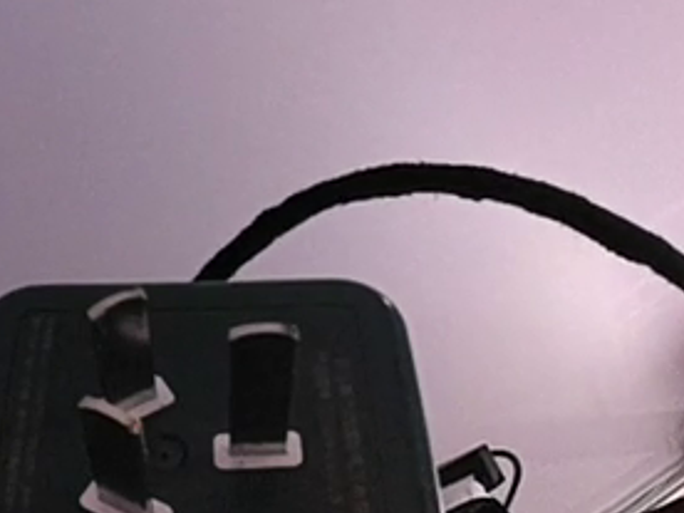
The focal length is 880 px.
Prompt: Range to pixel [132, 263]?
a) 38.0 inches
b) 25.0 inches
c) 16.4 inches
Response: b

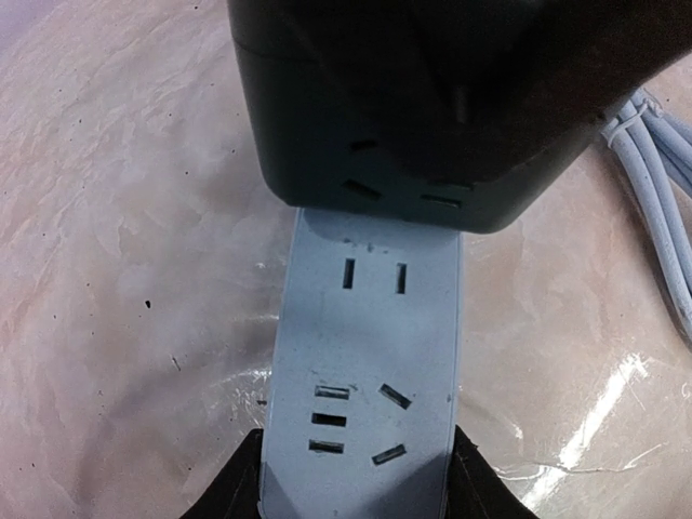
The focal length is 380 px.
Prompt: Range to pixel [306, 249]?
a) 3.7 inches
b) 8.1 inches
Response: a

